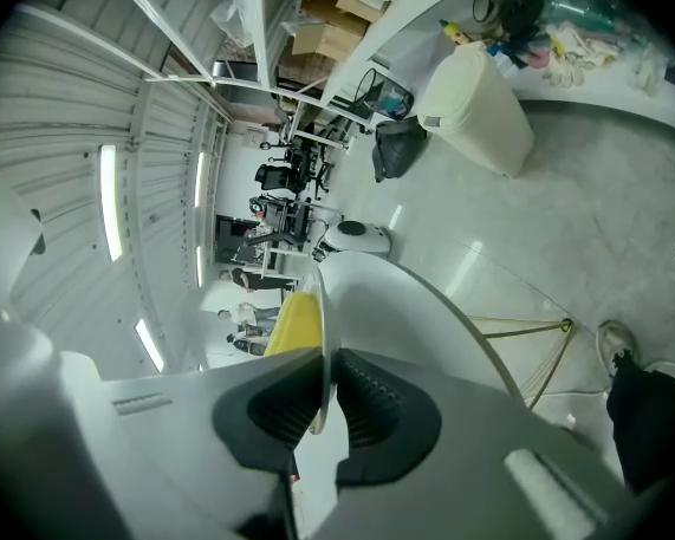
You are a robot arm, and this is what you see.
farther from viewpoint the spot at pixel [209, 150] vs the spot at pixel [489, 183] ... The spot at pixel [209, 150].
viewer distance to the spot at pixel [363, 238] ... 39.6 inches.
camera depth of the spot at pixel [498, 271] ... 21.9 inches.
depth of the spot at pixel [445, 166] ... 32.1 inches.
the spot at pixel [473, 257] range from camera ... 26.3 inches.
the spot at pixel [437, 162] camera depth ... 33.6 inches.
